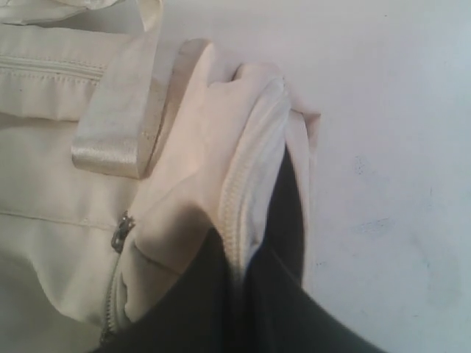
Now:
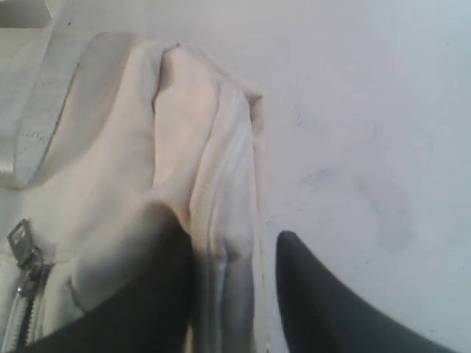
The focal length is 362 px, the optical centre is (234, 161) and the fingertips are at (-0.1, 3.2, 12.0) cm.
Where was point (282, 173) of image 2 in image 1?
[340, 217]
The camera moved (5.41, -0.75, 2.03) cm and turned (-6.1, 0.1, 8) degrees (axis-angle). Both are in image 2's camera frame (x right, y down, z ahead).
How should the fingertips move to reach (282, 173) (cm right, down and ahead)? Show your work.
In image 1: (340, 217)
Lens distortion: small
Corrected for the turn = (340, 217) rotated by (6.1, -0.1, -8) degrees = (342, 163)
Shift in x = 342 − 282 = 60 px
Pixels from centre = 342 − 234 = 108 px
Depth = (focal length × move right − pixels from centre × move ahead) ÷ shift = (362 × 5.41 − 108 × 2.03) ÷ 60 = (1958.42 − 219.24) ÷ 60 = 1739.18 ÷ 60 = 29.0 cm
Right of the camera = (x − centre x) × depth ÷ focal length = (282 − 234) × 29.0 ÷ 362 = 3.8 cm
Down from the camera = (y − centre y) × depth ÷ focal length = (173 − 161) × 29.0 ÷ 362 = 1.0 cm
From the fingertips = (right, down, depth) − fingertips = (3.8, 1.0, 29.0) − (-0.1, 3.2, 12.0) = (3.9, -2.2, 17.0) cm
If I closed now, would that point be between the fingertips? no
